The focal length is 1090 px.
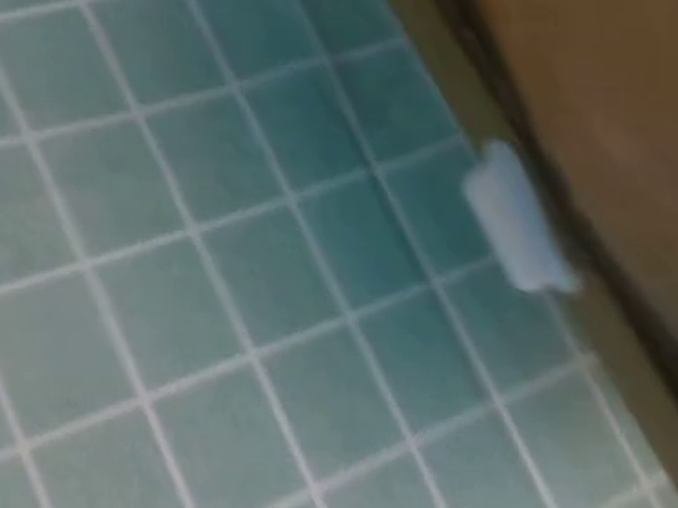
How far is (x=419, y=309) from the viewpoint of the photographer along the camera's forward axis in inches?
16.62

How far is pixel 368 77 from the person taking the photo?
45.8 centimetres

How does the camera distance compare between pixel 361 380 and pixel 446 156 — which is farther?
pixel 446 156

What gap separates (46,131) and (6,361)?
88mm

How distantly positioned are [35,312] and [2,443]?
0.04 meters

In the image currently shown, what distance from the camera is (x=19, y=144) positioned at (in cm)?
39.5

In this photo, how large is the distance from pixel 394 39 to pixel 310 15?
0.124ft

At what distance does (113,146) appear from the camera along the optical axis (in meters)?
0.41

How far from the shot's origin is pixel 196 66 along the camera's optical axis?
432 millimetres

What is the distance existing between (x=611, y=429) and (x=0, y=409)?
227mm

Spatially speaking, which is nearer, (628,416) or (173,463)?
(173,463)

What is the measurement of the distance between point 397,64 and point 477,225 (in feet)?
0.26

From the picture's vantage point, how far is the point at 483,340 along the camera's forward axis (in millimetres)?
426

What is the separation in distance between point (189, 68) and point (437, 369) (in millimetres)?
152

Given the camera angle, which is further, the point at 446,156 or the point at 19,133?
the point at 446,156

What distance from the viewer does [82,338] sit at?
14.72 inches

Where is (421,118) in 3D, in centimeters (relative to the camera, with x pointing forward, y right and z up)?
(45.9, 3.5, 5.7)

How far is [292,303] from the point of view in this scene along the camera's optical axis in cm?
40.5

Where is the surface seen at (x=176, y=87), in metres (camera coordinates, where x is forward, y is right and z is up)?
(0.425, -0.063, 0.065)

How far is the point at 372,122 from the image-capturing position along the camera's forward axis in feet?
1.48

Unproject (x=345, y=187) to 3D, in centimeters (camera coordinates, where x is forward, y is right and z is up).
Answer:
(43.3, 0.2, 2.6)
